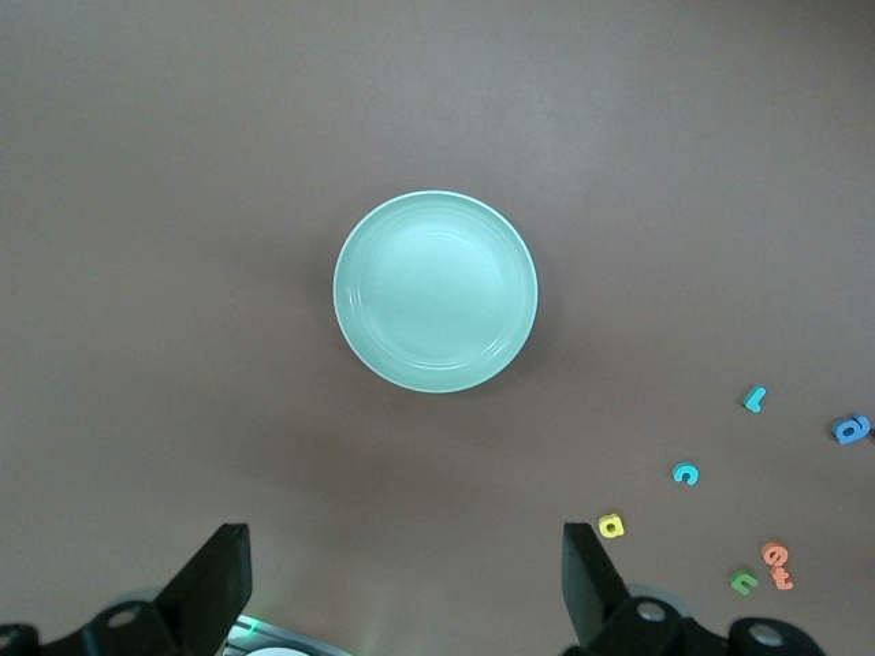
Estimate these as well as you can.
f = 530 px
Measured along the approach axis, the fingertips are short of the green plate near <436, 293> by 37 cm.
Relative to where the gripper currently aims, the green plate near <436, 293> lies 0 cm right and 7 cm up.
